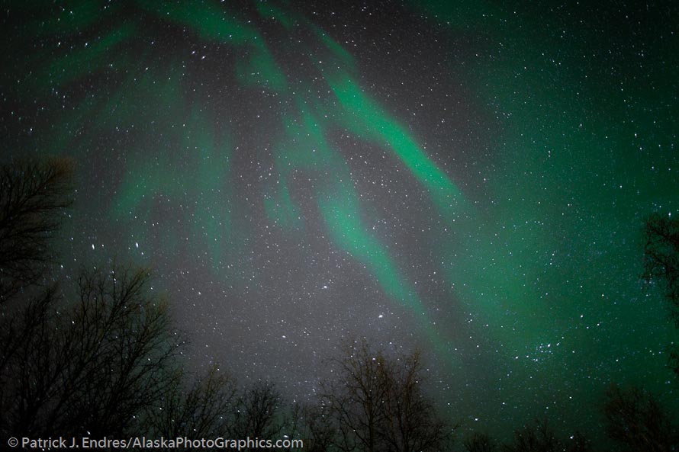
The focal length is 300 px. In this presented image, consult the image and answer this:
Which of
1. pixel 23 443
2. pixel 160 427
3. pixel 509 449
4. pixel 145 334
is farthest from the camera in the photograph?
pixel 509 449

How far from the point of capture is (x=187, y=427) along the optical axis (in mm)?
11219

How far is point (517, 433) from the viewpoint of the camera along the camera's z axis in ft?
88.0

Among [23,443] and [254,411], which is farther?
[254,411]

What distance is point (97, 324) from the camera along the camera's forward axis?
23.9ft

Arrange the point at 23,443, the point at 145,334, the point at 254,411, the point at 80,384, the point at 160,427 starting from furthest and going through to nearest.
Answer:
the point at 254,411 > the point at 160,427 > the point at 145,334 > the point at 80,384 > the point at 23,443

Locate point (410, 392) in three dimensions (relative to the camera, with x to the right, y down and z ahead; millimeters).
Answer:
(2731, 6368, 11398)

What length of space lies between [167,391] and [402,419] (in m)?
8.08

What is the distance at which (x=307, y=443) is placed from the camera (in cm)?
1327

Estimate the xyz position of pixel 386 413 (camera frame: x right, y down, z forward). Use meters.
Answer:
(1.75, 7.00, 11.10)

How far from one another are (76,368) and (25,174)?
4.29 metres

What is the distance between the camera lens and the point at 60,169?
6141 mm

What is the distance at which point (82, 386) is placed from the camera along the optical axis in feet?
21.7

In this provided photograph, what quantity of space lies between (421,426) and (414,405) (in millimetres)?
669

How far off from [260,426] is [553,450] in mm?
25954

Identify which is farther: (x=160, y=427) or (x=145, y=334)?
(x=160, y=427)

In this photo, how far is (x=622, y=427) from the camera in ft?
56.8

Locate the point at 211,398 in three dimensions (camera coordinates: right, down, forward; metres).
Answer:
(-5.05, 6.82, 11.77)

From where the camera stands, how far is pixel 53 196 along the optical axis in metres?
6.15

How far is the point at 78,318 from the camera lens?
714 cm

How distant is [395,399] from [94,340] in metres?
9.85

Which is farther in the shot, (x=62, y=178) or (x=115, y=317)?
(x=115, y=317)

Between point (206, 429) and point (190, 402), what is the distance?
1182 mm
